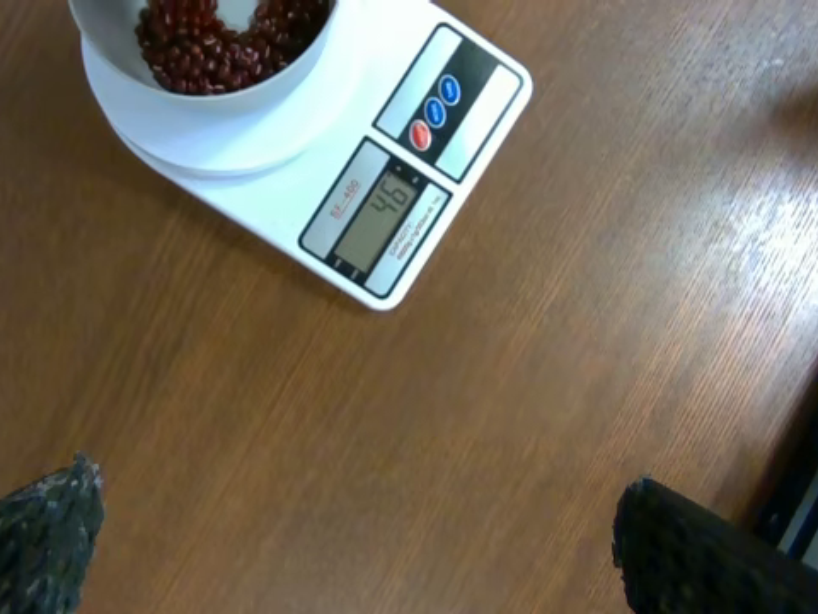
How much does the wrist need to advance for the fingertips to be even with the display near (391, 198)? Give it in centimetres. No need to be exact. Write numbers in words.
twenty-two centimetres
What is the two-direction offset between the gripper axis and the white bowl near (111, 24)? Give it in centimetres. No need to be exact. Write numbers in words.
twelve centimetres to the left / eight centimetres up
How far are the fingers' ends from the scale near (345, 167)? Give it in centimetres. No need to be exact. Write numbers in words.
twenty-two centimetres
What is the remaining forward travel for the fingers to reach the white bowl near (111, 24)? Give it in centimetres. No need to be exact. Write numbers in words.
twenty-two centimetres
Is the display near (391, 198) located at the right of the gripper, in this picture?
yes
